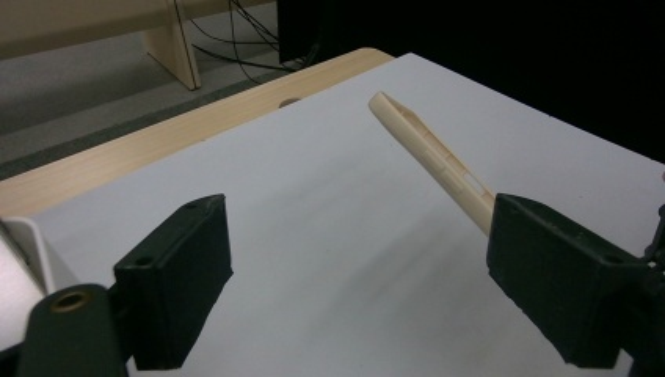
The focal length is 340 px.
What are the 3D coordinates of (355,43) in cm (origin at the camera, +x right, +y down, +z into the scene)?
(9.4, -59.7, 139.2)

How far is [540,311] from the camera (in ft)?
0.258

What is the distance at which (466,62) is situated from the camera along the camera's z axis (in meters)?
1.042

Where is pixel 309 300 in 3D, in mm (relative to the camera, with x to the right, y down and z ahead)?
(-18, 89, 270)

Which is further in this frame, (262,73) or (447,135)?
(262,73)

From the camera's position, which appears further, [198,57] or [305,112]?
[198,57]

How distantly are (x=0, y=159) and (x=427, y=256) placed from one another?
169.5 centimetres

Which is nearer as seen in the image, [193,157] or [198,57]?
[193,157]

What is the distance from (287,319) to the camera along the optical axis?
25.8 cm

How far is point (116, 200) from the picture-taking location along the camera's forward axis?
1.077 feet

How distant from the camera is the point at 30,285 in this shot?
194 mm

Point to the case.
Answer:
[427, 154]

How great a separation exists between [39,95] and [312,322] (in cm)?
201.7

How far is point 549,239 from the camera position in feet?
0.245

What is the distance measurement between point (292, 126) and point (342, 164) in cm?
9.1

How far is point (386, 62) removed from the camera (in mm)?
607

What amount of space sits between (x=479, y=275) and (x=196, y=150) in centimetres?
32.0

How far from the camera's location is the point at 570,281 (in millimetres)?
69
